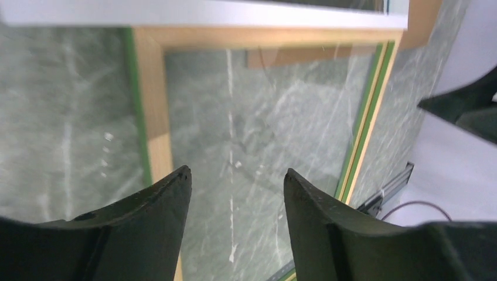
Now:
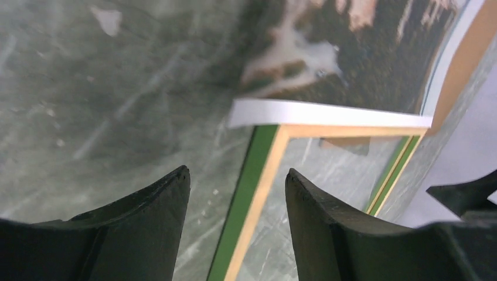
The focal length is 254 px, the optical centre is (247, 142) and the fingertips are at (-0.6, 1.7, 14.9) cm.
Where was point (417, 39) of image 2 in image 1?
out of view
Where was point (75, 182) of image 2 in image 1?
out of view
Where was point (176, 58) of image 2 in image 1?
out of view
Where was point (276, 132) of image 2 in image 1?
[134, 41]
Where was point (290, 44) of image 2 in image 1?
out of view
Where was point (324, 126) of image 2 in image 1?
[219, 28]
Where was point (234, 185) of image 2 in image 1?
[134, 126]
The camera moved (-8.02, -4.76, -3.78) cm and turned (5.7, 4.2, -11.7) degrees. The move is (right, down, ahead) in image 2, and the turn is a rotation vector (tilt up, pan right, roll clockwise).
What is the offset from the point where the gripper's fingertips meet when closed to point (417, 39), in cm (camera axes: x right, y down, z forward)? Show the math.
Same point in image 1: out of view, so can't triangulate
Depth ~ 26.9 cm
Right of the camera ~ 18.3 cm
Down from the camera ~ -11.0 cm
Offset = (right, down, depth) - fingertips = (18.3, -11.0, 26.9) - (-0.6, 1.7, 14.9) = (18.9, -12.7, 12.0) cm
Between the fingers? no
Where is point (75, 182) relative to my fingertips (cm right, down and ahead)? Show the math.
Same point in image 1: out of view, so can't triangulate
Depth ~ 13.3 cm
Right of the camera ~ -9.2 cm
Down from the camera ~ 2.2 cm
Offset = (right, down, depth) - fingertips = (-9.2, 2.2, 13.3) - (-0.6, 1.7, 14.9) = (-8.6, 0.5, -1.6) cm
Between the fingers? no
